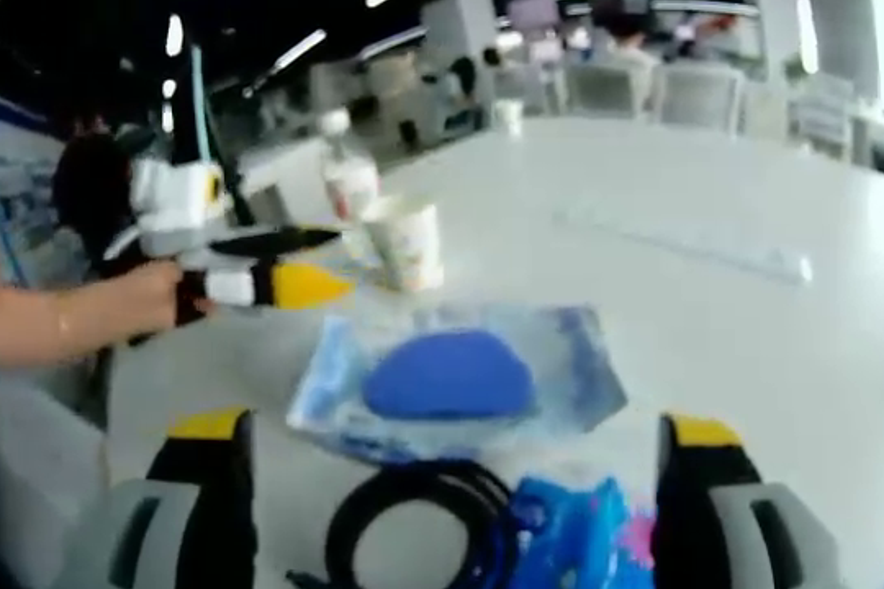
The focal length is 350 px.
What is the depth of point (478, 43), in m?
4.73
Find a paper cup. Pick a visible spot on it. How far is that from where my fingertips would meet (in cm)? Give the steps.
Where the fingertips would meet: at (476, 406), depth ≈ 12.8 cm
Paper cup: at (403, 231), depth ≈ 29.5 cm
Forward = object depth - fingertip depth = 29.5 - 12.8 = 16.7 cm
Right of the fingertips ≈ -4.9 cm
Down from the fingertips ≈ -8.3 cm
Distance = √(forward² + right² + down²) = √(16.7² + (-4.9)² + (-8.3)²) = 19.3 cm
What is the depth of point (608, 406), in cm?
15.9
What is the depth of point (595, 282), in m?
0.28
